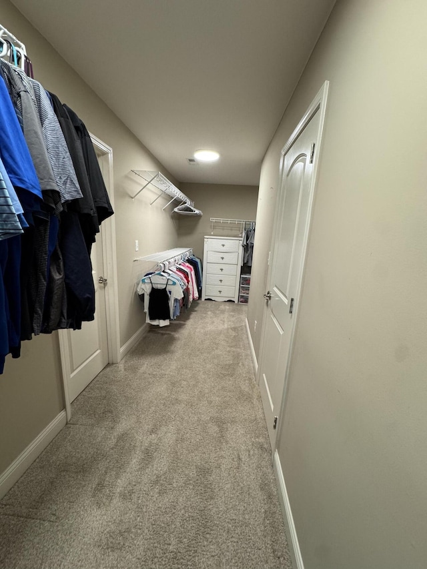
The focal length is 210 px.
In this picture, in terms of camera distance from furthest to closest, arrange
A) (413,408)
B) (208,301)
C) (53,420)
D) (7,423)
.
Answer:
(208,301) → (53,420) → (7,423) → (413,408)

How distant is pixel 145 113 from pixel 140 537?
9.68 ft

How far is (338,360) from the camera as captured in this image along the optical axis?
0.75 meters

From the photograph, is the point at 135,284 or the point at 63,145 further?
the point at 135,284

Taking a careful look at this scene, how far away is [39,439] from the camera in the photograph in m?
1.38

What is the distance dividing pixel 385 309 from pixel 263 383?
1597 millimetres

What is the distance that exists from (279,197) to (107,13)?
1449mm

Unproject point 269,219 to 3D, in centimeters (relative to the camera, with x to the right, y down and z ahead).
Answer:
(57, -66, 218)

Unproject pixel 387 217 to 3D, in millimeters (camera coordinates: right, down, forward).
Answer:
(467, -181, 576)

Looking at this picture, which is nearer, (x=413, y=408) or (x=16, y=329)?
(x=413, y=408)

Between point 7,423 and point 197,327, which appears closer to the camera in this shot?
point 7,423

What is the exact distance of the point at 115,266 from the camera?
7.11 feet

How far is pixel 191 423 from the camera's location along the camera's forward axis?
1.67m

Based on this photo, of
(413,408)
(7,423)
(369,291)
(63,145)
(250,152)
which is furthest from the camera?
(250,152)

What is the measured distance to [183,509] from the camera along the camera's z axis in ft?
3.72

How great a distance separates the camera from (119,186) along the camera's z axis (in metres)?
2.16

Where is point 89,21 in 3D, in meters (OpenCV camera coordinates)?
(-0.66, -1.40, 1.14)

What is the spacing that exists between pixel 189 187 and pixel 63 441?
181 inches

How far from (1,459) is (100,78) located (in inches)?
97.8

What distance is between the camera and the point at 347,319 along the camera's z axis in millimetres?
718

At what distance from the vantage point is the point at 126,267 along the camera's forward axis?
2463mm

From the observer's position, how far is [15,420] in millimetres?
1227

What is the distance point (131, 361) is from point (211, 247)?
2.76m
